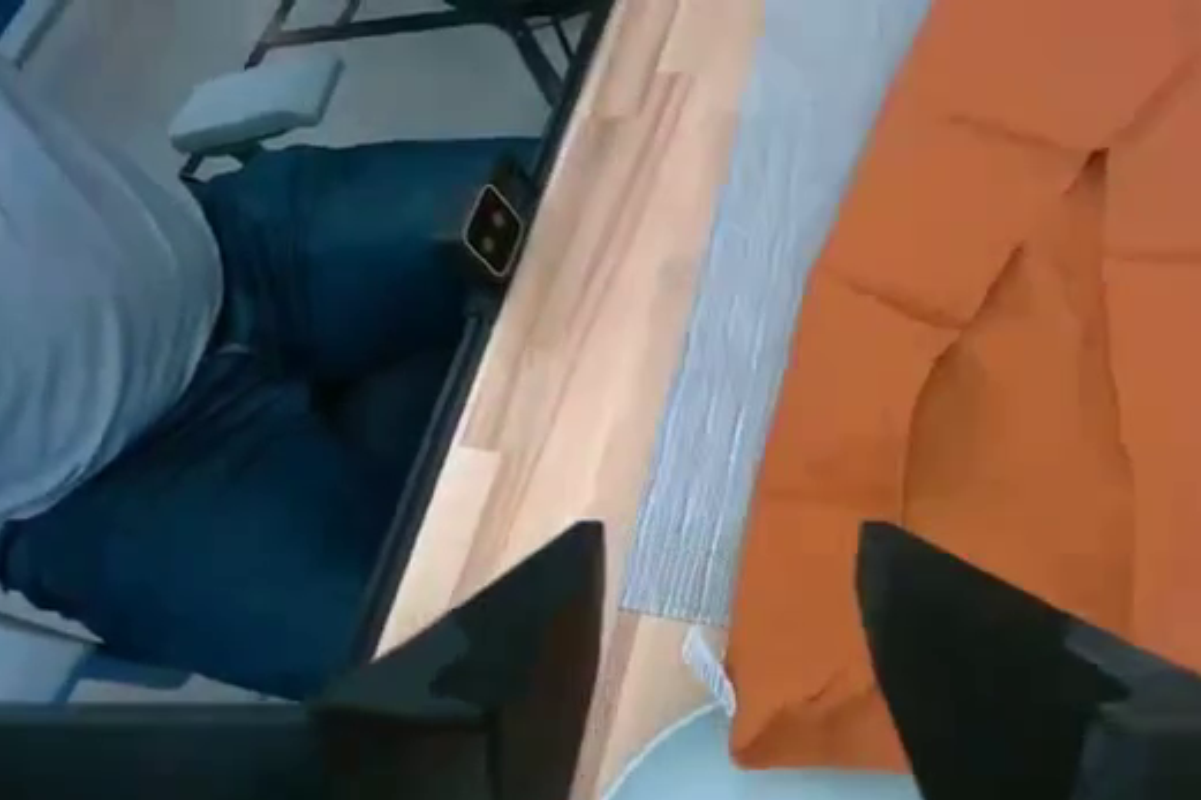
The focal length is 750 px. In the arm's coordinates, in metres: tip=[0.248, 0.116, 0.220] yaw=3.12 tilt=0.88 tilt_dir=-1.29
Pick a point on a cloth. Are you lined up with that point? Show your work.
Cloth: pixel (1082, 395)
Where the gripper would land if lowered straight down: (879, 707)
Offset right in the image ~ 0.100 m
Offset up in the image ~ 0.122 m
Image right, in the arm's axes = (cos(yaw), sin(yaw)) = (cos(3.12), sin(3.12)) = (-1.000, 0.022)
Image up, in the arm's axes = (-sin(yaw), cos(yaw)) = (-0.022, -1.000)
Move = offset right * image right + offset up * image up = 0.100 * (-1.000, 0.022) + 0.122 * (-0.022, -1.000) = (-0.103, -0.120) m
New position = tip + move = (0.248, 0.116) + (-0.103, -0.120) = (0.145, -0.004) m
Length of the move = sqrt((-0.103)**2 + (-0.120)**2) = 0.158 m
Lined up (within 0.02 m)? 0.158 >= 0.02, so no
